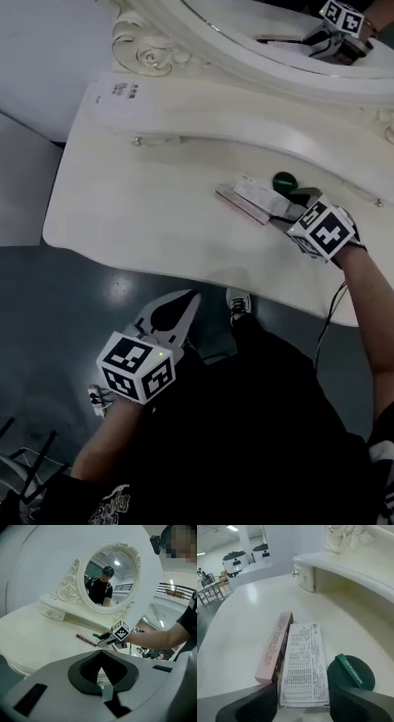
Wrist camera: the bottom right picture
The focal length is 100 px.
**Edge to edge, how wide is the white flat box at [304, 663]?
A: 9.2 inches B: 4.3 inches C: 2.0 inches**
C

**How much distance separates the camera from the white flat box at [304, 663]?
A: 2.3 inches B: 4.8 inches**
B

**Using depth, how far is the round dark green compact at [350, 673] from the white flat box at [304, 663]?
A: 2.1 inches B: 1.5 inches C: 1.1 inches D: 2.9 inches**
A

